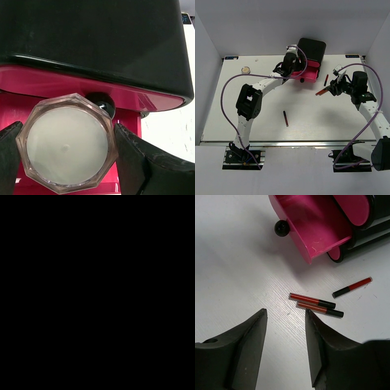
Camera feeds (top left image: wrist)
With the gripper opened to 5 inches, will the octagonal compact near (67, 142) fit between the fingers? Yes.
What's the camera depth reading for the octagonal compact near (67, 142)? 5 inches.
